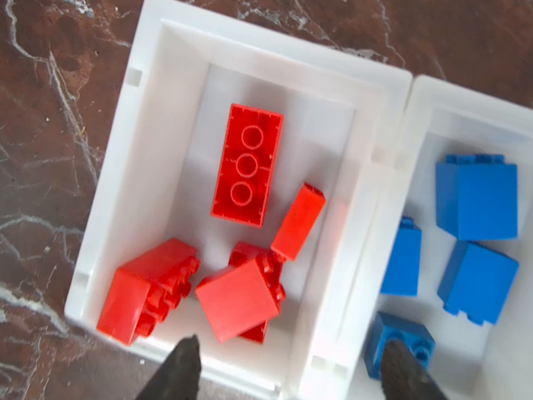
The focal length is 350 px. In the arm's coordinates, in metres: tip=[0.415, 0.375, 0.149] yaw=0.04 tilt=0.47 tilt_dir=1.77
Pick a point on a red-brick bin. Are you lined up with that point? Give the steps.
Red-brick bin: at (148, 70)
Going straight down, the gripper lands at: (296, 251)
Gap right in the picture ≈ -0.064 m
Gap up in the picture ≈ 0.086 m
Picture right, in the arm's axes = (cos(yaw), sin(yaw)) = (cos(0.04), sin(0.04)) = (0.999, 0.040)
Picture up, in the arm's axes = (-sin(yaw), cos(yaw)) = (-0.040, 0.999)
Move = gap right * picture right + gap up * picture up = -0.064 * (0.999, 0.040) + 0.086 * (-0.040, 0.999) = (-0.067, 0.083) m
Goal = tip + move = (0.415, 0.375) + (-0.067, 0.083) = (0.348, 0.458) m
Length of the move = sqrt((-0.067)^2 + 0.083^2) = 0.107 m
Lined up (within 0.02 m)? 0.107 >= 0.02, so no
